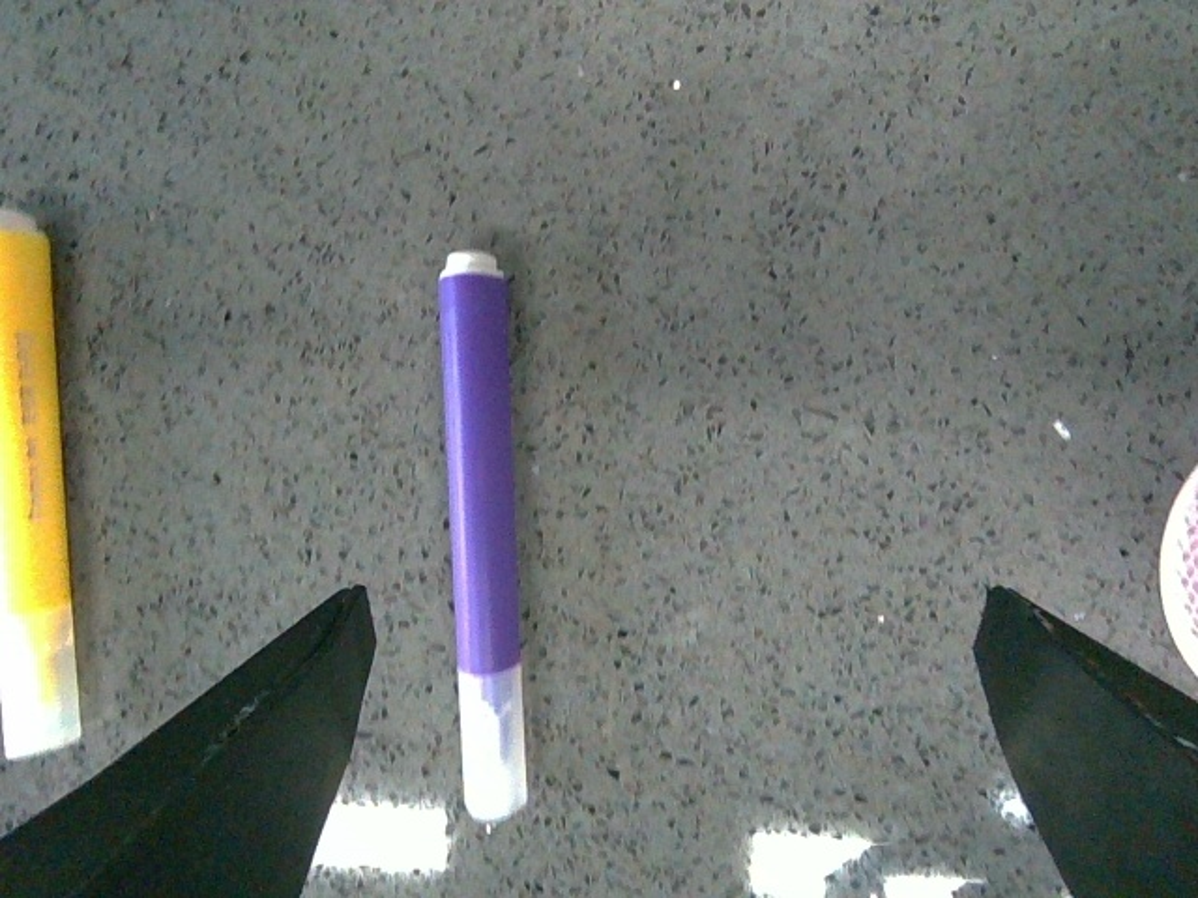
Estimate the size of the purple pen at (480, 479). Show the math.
Physical size ≈ 13.6 cm
Edges: (471, 251), (495, 819)
Apparent size = √((495 − 471)² + (819 − 251)²) = 569 px
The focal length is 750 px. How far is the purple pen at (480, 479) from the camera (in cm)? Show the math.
Depth = focal length × physical size / apparent size = 750 × 13.6 / 569 = 17.9 cm
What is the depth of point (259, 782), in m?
0.073
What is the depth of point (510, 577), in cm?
17.8
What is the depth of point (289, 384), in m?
0.185
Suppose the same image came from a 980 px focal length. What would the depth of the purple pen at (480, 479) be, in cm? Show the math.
Depth = focal length × physical size / apparent size = 980 × 13.6 / 569 = 23.4 cm
